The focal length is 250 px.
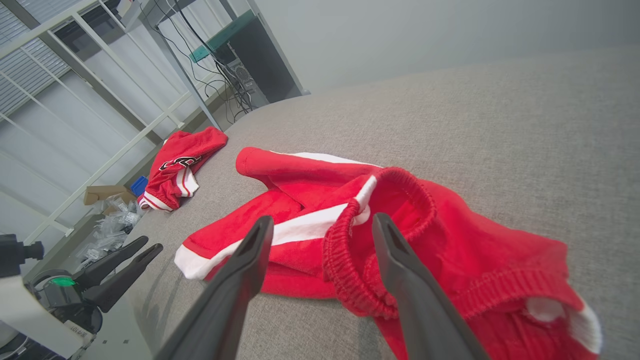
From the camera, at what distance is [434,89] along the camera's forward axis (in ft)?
1.040

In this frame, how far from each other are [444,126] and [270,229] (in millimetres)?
229

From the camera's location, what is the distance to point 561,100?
21.7 centimetres

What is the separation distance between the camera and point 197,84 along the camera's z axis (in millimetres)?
1523

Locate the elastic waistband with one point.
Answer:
[340, 250]

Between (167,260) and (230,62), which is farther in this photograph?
(230,62)

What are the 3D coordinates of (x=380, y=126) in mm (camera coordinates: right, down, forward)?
(76, -65, 303)

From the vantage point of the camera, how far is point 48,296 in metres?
0.211

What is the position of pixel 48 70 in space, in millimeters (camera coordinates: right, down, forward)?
(-1401, -565, 1197)

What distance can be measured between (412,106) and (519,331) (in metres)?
0.255

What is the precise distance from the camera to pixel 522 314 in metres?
0.114

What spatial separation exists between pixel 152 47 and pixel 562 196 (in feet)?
6.338

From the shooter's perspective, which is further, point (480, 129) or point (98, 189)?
point (98, 189)

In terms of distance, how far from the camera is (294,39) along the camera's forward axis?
0.705 metres

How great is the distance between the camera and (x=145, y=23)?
39.66 inches

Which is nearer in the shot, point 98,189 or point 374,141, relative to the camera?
point 374,141

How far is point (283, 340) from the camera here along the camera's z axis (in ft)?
0.592

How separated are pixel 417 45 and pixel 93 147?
5.789 feet
